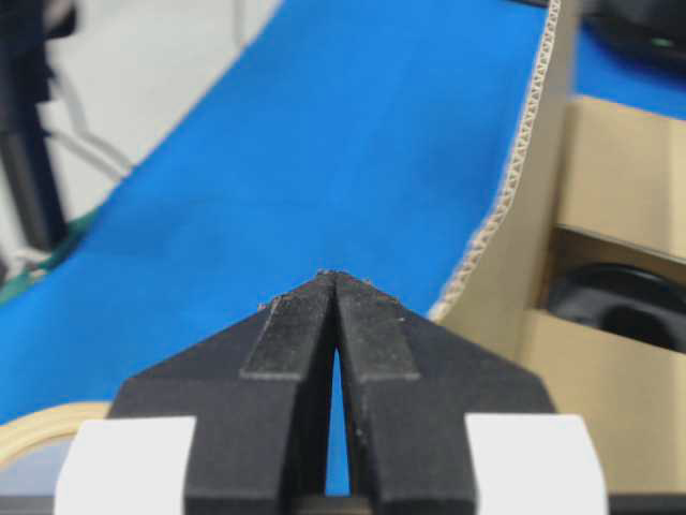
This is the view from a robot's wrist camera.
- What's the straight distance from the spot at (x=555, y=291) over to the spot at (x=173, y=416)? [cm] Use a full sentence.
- From the spot at (x=555, y=291) to the spot at (x=173, y=416) it is 23.2 cm.
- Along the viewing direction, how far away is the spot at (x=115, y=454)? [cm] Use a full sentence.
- In camera coordinates, the spot at (x=115, y=454) has a depth of 7.9 cm.
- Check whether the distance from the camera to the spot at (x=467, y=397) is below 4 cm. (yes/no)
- no
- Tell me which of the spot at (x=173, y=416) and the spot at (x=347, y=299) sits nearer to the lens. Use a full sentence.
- Measured from the camera, the closer of the spot at (x=173, y=416) and the spot at (x=347, y=299) is the spot at (x=173, y=416).
